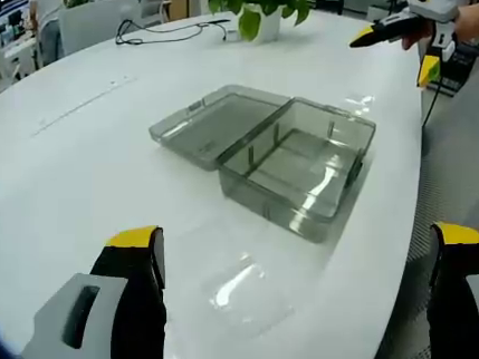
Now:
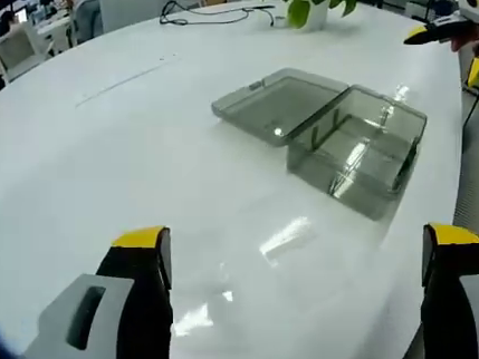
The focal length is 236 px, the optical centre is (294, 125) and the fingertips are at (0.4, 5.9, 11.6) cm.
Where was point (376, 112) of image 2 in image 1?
[321, 123]
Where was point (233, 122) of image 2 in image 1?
[170, 146]
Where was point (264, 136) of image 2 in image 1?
[196, 161]
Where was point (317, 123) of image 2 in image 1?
[253, 142]
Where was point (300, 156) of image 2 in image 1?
[236, 179]
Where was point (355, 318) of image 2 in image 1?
[304, 346]
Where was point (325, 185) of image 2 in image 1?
[262, 209]
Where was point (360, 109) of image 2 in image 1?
[303, 122]
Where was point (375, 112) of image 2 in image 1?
[320, 123]
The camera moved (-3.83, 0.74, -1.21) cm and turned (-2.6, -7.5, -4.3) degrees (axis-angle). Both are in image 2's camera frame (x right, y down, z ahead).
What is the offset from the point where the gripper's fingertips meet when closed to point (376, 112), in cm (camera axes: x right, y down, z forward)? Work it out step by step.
Match in image 1: (321, 123)
Lens distortion: too large to triangulate
Depth by eye: about 32.1 cm
Right of the camera: about 11.7 cm
Down from the camera: about -2.0 cm
From the fingertips = (right, down, depth) - fingertips = (11.7, -2.0, 32.1) - (0.4, 5.9, 11.6) = (11.3, -7.9, 20.5) cm
Would closing now pinch that exact spot? no
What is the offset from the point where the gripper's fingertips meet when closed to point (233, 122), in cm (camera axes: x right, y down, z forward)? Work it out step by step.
Match in image 1: (170, 146)
Lens distortion: too large to triangulate
Depth by eye: about 26.7 cm
Right of the camera = (x - centre x) * depth / focal length = (233 - 294) * 26.7 / 236 = -6.9 cm
Down from the camera = (y - centre y) * depth / focal length = (122 - 125) * 26.7 / 236 = -0.3 cm
From the fingertips = (right, down, depth) - fingertips = (-6.9, -0.3, 26.7) - (0.4, 5.9, 11.6) = (-7.3, -6.2, 15.1) cm
Would closing now pinch that exact spot? no
